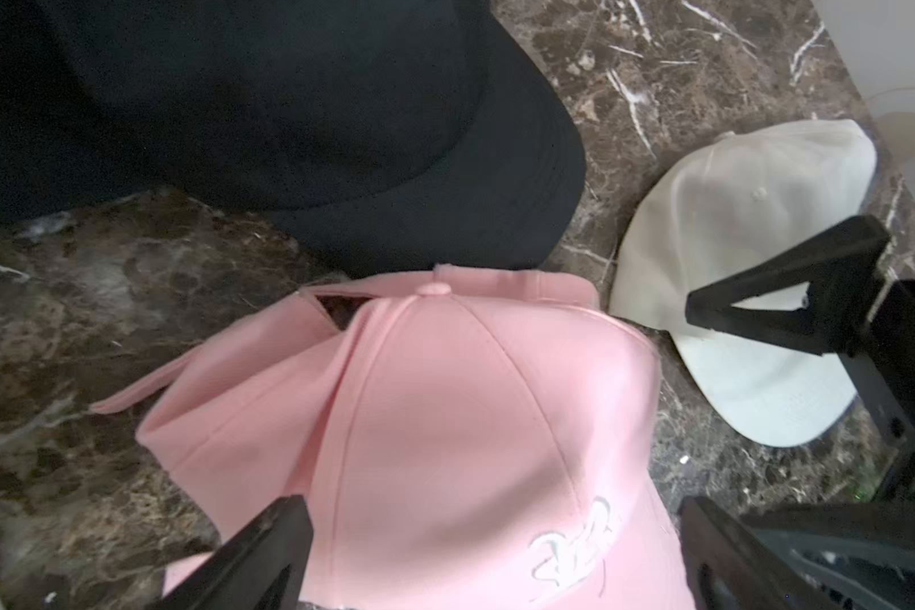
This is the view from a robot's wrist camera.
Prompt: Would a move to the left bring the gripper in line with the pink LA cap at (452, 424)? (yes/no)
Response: yes

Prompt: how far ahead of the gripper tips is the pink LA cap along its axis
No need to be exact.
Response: 24 mm

